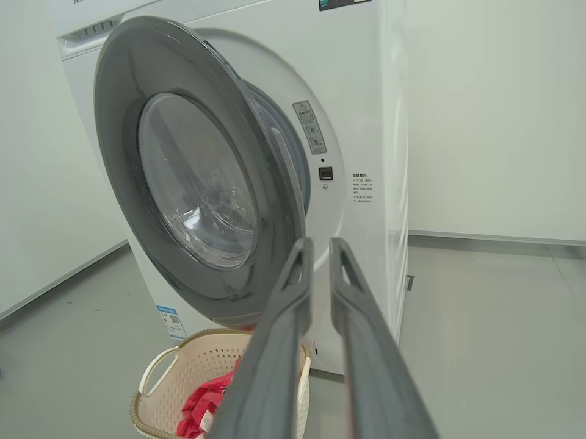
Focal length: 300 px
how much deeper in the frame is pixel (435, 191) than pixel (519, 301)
23.4 cm.
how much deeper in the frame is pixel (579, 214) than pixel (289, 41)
43.8 cm.
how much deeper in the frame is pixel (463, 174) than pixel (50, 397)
21.1 cm.
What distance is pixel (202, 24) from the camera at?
44.5 cm.
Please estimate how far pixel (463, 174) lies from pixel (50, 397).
136.1 cm.
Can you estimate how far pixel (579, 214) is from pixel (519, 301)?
35.3 cm.
